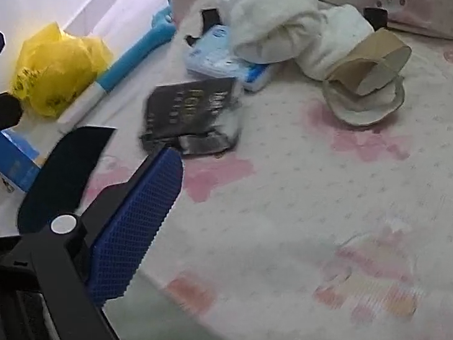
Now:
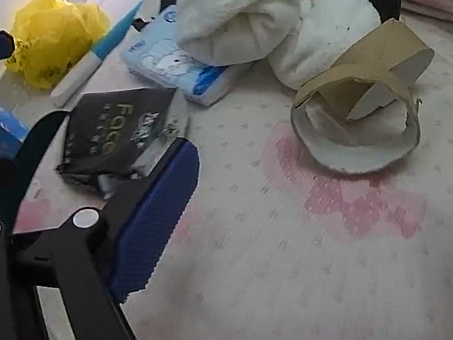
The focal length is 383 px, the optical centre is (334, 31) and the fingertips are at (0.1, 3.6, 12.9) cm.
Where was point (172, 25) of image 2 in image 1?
[220, 38]
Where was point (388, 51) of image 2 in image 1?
[382, 45]
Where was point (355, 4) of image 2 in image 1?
[357, 20]
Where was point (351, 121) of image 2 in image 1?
[358, 96]
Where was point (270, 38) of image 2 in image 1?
[301, 42]
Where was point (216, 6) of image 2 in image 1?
[265, 20]
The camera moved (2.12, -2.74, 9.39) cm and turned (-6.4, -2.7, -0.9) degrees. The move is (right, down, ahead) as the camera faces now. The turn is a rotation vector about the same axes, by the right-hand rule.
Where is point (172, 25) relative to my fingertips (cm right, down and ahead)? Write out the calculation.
Match in image 1: (220, 38)
Lens distortion: too large to triangulate
Estimated depth ~ 23.1 cm
Right of the camera ~ -10.4 cm
Down from the camera ~ -0.4 cm
From the fingertips = (right, down, depth) - fingertips = (-10.4, -0.4, 23.1) - (0.1, 3.6, 12.9) = (-10.5, -4.0, 10.2) cm
Is that point where the fingertips would close? no
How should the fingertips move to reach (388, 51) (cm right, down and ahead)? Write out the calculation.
Match in image 1: (382, 45)
Lens distortion: small
Corrected for the turn = (382, 45) rotated by (6.4, 2.7, 0.9) degrees = (401, 3)
Shift in y = 3 - 51 = -48 px
Pixels from centre = 3 - 31 = -28 px
Depth = (focal length * move down - pixels from centre * move ahead) / shift = (383 * (-2.74) - (-28) * 9.39) / (-48) = (-1049.42 - (-262.92)) / (-48) = -786.5 / (-48) = 16.4 cm
Right of the camera = (x - centre x) * depth / focal length = (388 - 334) * 16.4 / 383 = 2.3 cm
Down from the camera = (y - centre y) * depth / focal length = (51 - 31) * 16.4 / 383 = 0.9 cm
From the fingertips = (right, down, depth) - fingertips = (2.3, 0.9, 16.4) - (0.1, 3.6, 12.9) = (2.2, -2.7, 3.5) cm
Is that point where the fingertips would close? no
